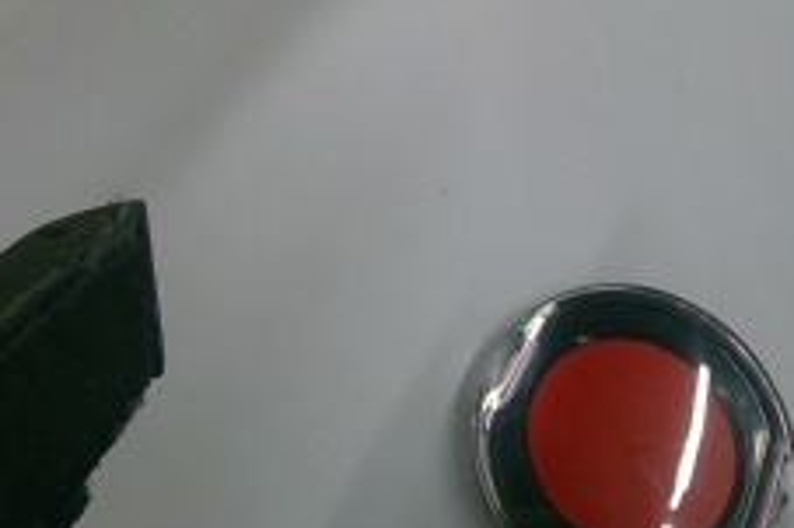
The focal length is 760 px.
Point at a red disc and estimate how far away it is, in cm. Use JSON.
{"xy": [634, 452], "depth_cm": 14.3}
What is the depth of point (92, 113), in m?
0.19
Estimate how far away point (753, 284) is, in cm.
17.6
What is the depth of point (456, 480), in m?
0.15
